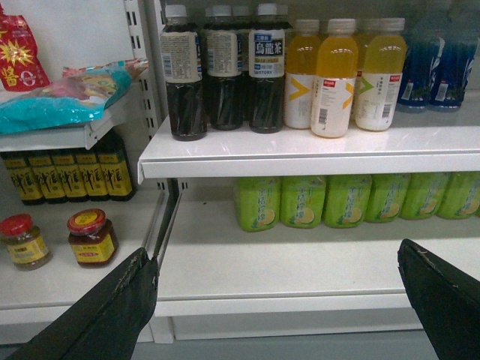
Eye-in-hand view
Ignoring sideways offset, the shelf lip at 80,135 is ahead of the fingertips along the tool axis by 0.345m.
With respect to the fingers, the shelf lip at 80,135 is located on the left.
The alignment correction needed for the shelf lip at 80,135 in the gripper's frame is 0.248m left and 0.092m down.
